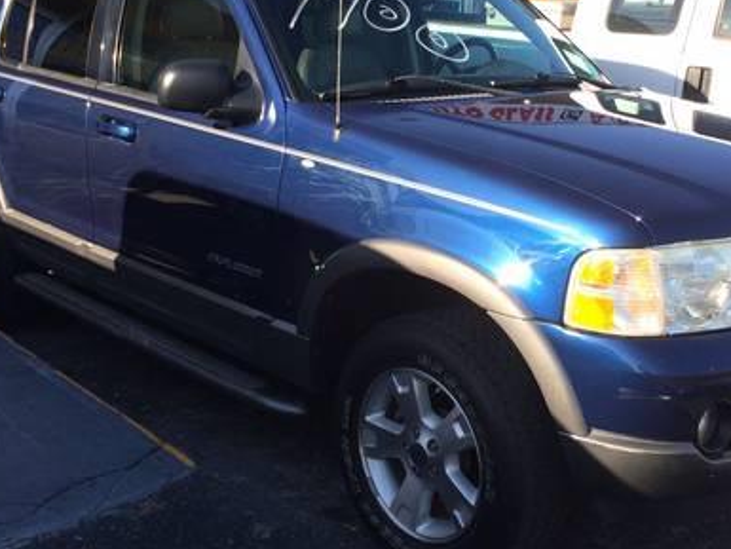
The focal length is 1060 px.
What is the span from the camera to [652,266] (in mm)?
2628

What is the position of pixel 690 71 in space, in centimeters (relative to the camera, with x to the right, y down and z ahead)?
(175, -109, 564)

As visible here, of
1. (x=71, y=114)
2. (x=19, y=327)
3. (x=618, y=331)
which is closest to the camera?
(x=618, y=331)

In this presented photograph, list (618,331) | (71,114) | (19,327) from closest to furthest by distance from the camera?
(618,331), (71,114), (19,327)

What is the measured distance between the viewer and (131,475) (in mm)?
3704

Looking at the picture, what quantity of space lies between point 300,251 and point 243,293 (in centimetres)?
36

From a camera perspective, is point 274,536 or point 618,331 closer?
point 618,331

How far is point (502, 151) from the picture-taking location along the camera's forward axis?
304cm

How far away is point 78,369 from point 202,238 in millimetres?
1531

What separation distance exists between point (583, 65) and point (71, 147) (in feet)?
7.31

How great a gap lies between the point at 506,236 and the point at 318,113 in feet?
2.96

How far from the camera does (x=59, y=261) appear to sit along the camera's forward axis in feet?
15.2

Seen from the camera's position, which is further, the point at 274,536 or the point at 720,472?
the point at 274,536

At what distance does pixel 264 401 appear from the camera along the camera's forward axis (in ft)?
11.5

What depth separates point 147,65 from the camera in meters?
4.08

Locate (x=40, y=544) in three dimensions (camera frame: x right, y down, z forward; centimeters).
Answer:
(-101, 84, 332)

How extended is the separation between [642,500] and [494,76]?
1.85 metres

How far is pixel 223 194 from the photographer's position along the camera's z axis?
3.60 metres

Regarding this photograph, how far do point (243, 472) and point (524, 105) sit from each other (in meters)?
1.67

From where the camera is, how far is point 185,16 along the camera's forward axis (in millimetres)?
3955

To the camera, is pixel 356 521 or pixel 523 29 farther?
pixel 523 29

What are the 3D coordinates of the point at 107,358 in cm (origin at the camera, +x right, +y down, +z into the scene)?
(-123, 40, 509)

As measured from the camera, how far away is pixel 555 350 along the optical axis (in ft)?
8.78
